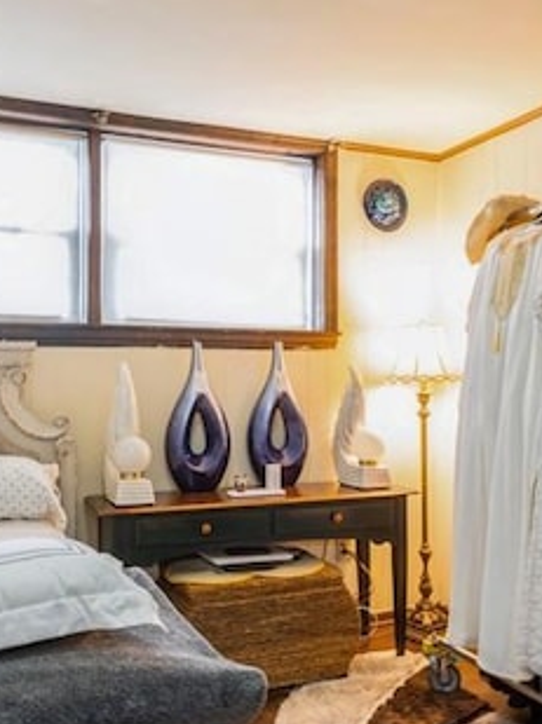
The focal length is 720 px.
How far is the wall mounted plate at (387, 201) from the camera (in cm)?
325.2
